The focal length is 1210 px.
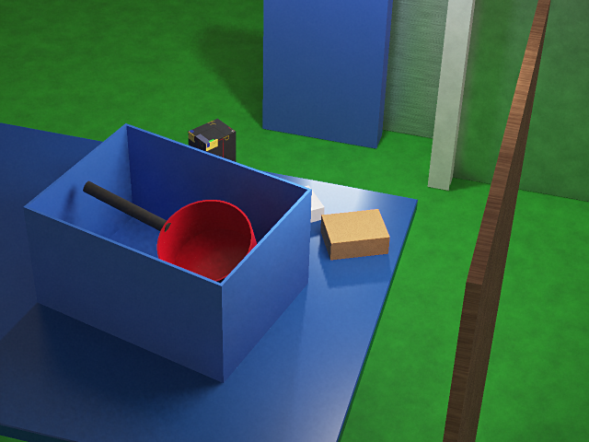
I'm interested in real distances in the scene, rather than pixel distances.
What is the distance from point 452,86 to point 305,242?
1504mm

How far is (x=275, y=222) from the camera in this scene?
2.214m

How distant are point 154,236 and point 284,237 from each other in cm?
37.3

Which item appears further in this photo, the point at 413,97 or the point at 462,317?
the point at 413,97

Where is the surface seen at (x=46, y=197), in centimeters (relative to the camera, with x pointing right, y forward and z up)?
(-43.4, 211.5, 4.1)

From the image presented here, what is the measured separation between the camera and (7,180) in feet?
8.195

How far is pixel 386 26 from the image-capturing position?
3.671 meters

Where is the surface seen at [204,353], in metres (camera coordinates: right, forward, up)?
(-0.151, 2.040, -0.223)

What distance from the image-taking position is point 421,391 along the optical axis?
10.197 ft

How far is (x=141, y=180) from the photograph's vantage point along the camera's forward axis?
233.6cm

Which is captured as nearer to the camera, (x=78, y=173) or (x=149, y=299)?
(x=149, y=299)

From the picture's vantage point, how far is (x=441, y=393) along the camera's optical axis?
3104mm

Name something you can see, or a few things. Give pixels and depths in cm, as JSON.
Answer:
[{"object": "box", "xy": [354, 234], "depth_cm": 231.5}]

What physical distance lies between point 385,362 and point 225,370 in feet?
3.943

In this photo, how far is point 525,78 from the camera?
1899mm

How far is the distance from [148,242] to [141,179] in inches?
4.88

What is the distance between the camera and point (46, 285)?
7.103ft
